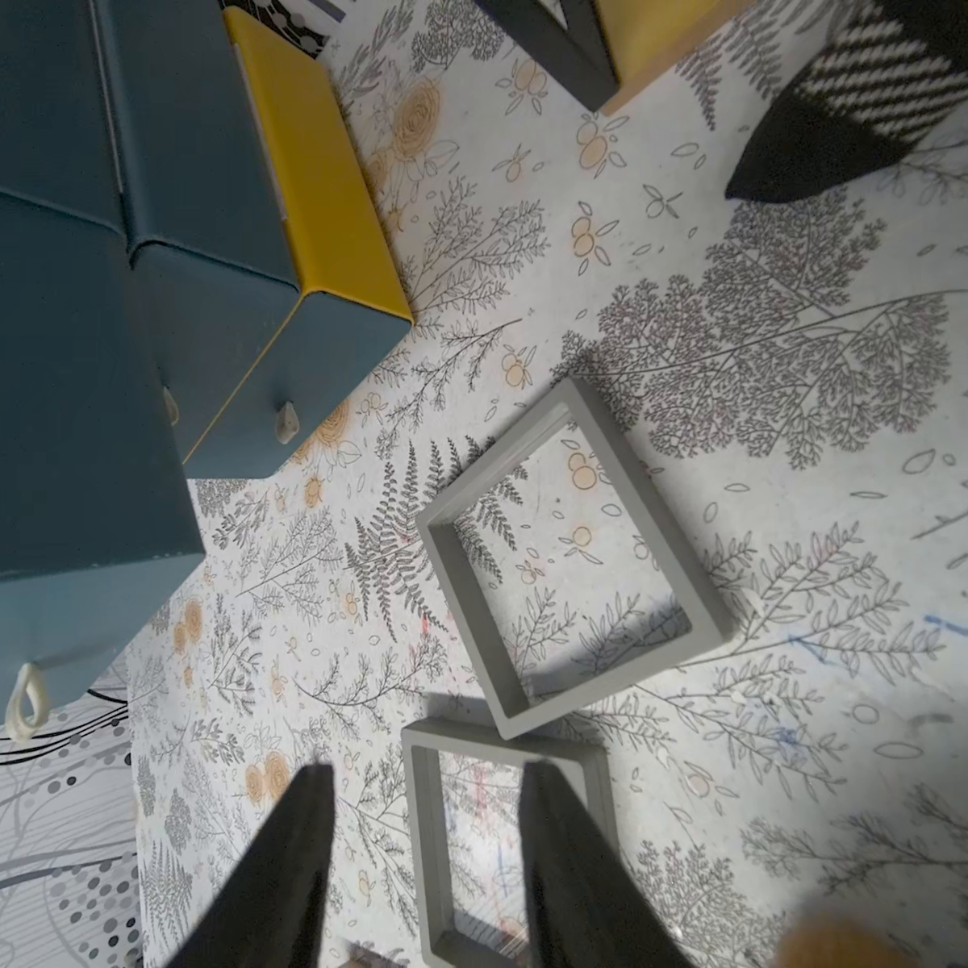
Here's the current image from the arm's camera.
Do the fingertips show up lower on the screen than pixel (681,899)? No.
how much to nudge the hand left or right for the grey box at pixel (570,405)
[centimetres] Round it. My estimate is 6 centimeters to the right.
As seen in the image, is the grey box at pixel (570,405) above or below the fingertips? The grey box at pixel (570,405) appears above the fingertips in the image.
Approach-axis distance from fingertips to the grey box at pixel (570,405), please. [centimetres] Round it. About 15 centimeters along the axis.
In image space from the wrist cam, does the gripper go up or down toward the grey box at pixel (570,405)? Up, in the camera frame.
